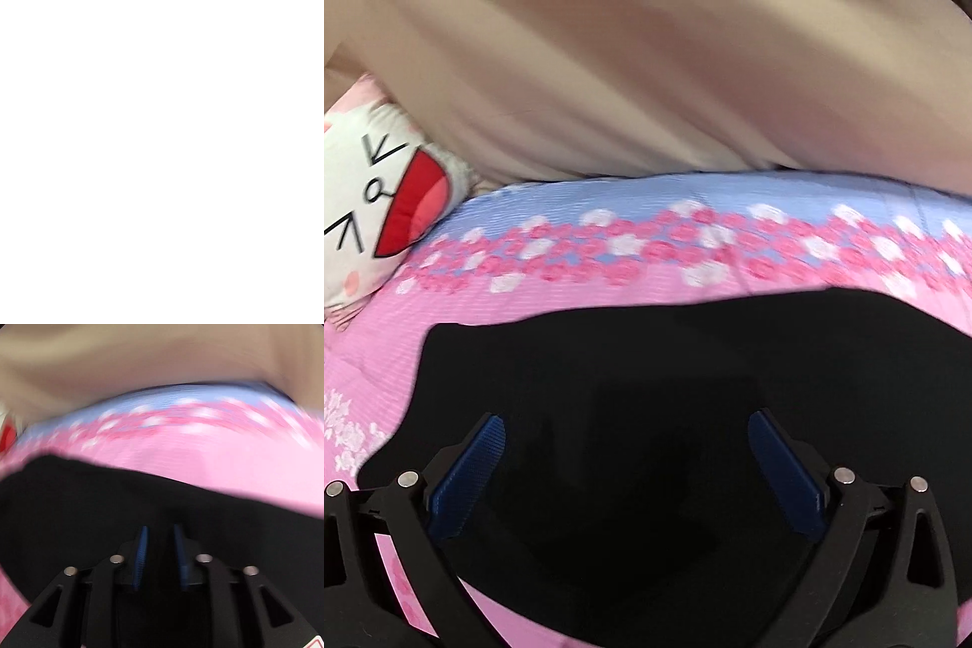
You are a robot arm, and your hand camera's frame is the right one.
Please tell me whether the spot at column 746, row 256 or the pants at column 676, row 398 is farther from the camera.
Answer: the spot at column 746, row 256
What's the distance between the spot at column 597, row 272 and the pants at column 676, row 398?
Answer: about 0.156 m
Estimate the distance that separates the spot at column 414, row 452 and the spot at column 553, row 134.
Answer: about 0.391 m
For the log: distance between the spot at column 775, row 402 and the spot at column 574, row 522?
Answer: about 0.124 m
Which is closer to where the photo was taken from, the spot at column 553, row 134 or the spot at column 597, row 272?
Answer: the spot at column 597, row 272
how far away is the spot at column 414, row 452 from the camera in this shot
Answer: about 0.156 m
I'd like the distance from the camera to the spot at column 574, row 522.
Answer: about 0.130 m
How much is the distance from the spot at column 746, row 256 to the spot at column 812, row 382?
Answer: about 0.142 m
